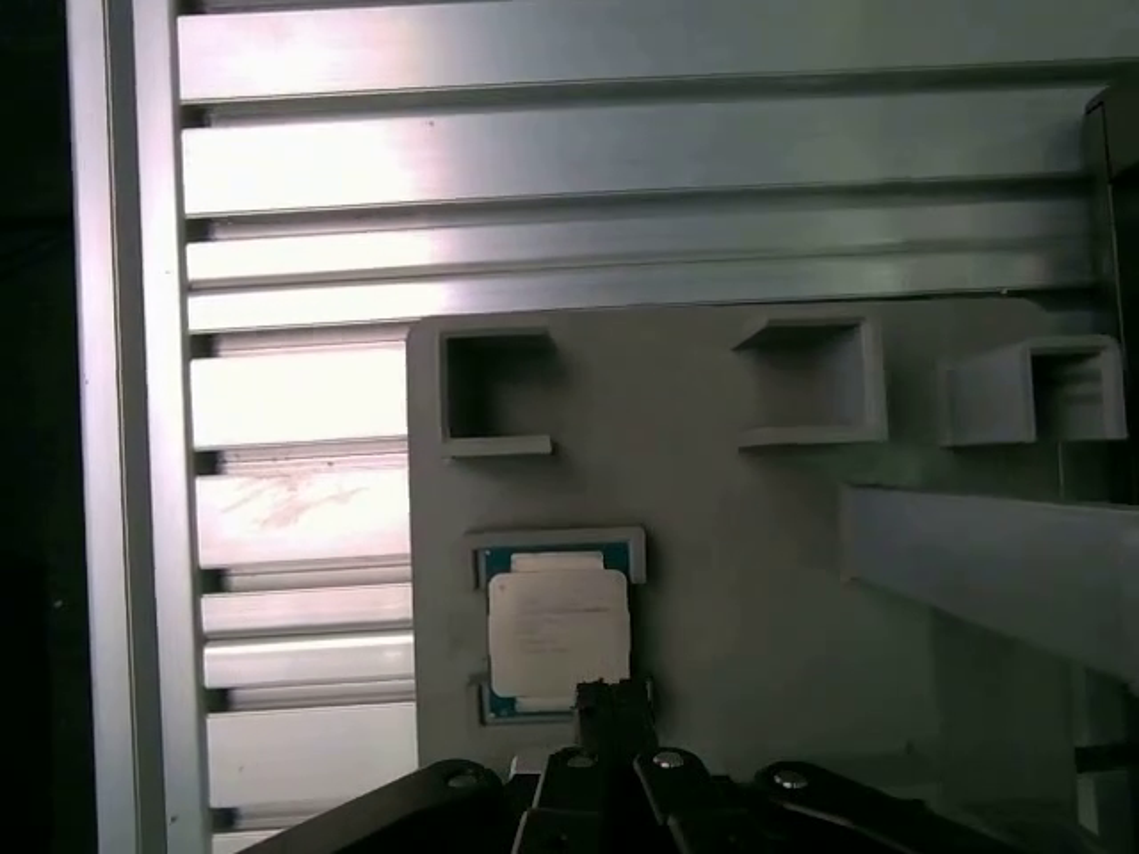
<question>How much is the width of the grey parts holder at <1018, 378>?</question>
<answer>about 28 mm</answer>
